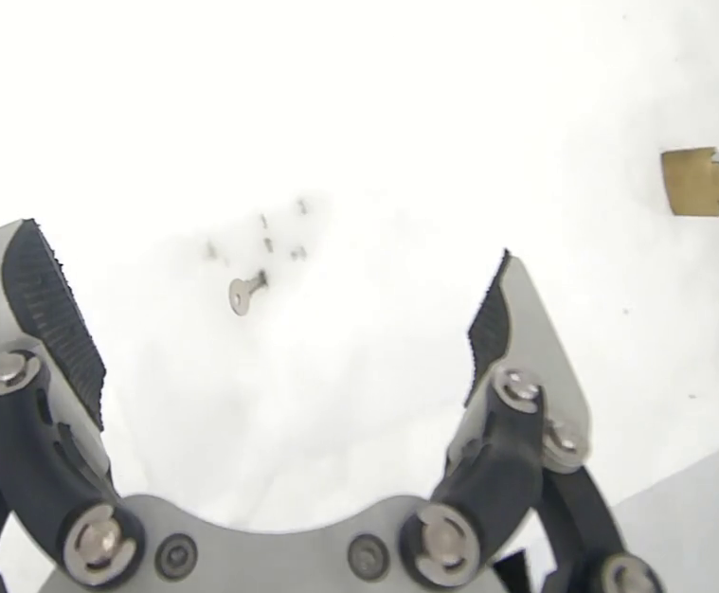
Which has the larger depth value, the point at (425, 59) or the point at (712, 45)? point at (712, 45)
Estimate how far from the lens the point at (353, 300) is. Answer in centimeters. Digits only. 27.1
What's nearer the camera in this picture, the point at (601, 527) or the point at (609, 103)? point at (601, 527)
The point at (476, 464) is how far from the camera? Answer in centimeters. Digits only. 8.1
Let me know whether the point at (358, 469) is farther from the camera than 49 cm. (Y/N) N.
